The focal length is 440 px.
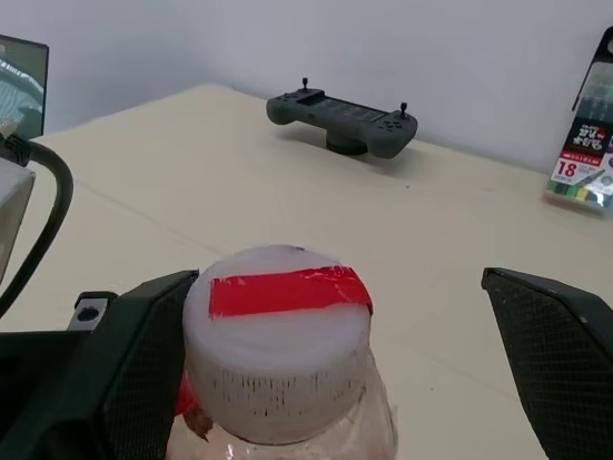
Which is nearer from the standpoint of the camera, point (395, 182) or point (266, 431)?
point (266, 431)

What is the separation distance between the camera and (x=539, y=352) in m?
0.08

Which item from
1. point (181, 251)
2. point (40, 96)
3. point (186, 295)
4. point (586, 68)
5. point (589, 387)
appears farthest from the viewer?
point (40, 96)

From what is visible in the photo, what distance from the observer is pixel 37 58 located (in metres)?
0.86

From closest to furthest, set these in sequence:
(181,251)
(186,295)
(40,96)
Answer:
(186,295)
(181,251)
(40,96)

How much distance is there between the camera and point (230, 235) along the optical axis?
1.422 feet

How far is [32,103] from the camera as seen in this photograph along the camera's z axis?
88.4cm

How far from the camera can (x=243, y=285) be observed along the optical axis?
8.8 cm

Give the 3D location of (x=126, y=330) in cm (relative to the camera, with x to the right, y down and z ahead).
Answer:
(-2.8, 1.6, 6.8)

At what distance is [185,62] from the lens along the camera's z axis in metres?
0.87

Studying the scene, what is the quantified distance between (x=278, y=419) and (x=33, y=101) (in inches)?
40.01

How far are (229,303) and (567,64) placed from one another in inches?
23.66

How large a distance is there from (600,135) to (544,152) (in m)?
0.10

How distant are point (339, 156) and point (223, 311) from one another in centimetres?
53.9

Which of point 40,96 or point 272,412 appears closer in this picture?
point 272,412

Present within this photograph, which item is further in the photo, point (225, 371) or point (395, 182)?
point (395, 182)

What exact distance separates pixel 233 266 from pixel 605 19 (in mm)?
595

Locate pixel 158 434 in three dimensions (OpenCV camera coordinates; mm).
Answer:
(-25, 34, 72)

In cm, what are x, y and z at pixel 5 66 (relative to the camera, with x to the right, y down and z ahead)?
(-62.7, -34.1, 90.5)

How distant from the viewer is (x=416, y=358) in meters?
0.31

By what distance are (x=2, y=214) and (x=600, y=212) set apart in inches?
23.05

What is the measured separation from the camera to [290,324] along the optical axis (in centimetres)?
8.2

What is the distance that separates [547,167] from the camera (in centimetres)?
59.2
